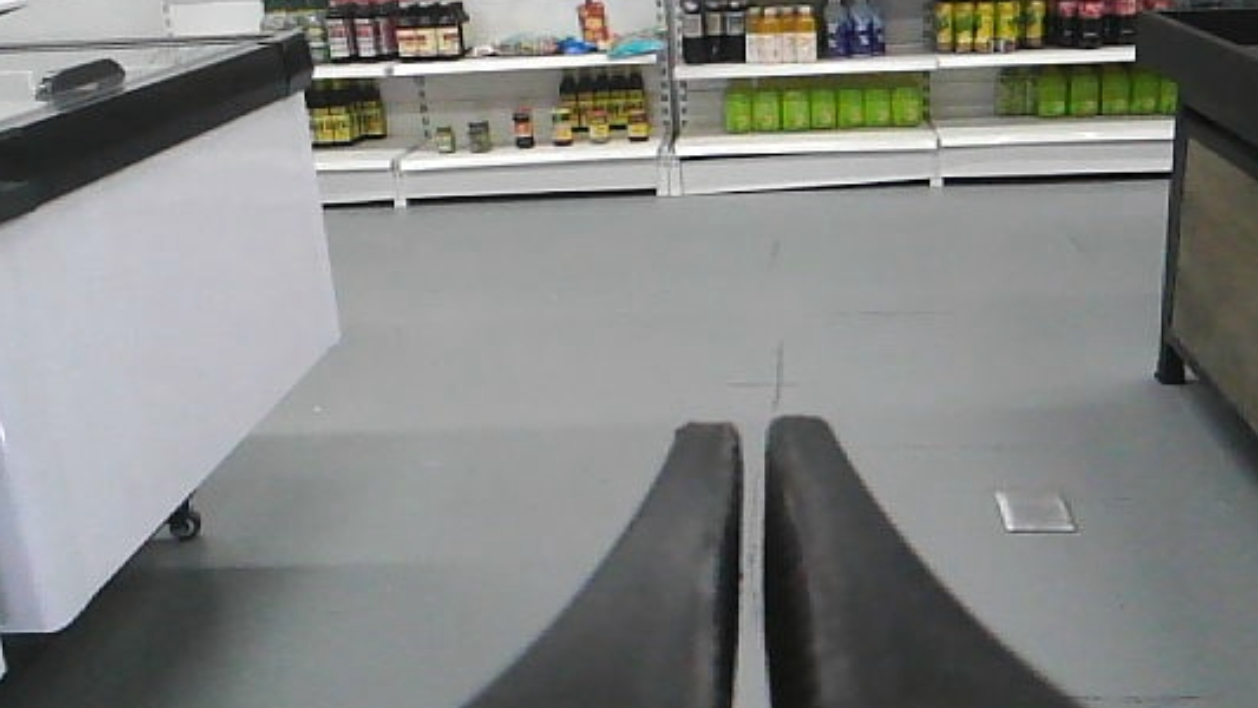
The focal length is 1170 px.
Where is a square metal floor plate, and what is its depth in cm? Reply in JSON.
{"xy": [1025, 510], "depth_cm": 193.6}
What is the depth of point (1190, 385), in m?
2.353
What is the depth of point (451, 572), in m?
1.832
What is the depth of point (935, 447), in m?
2.150
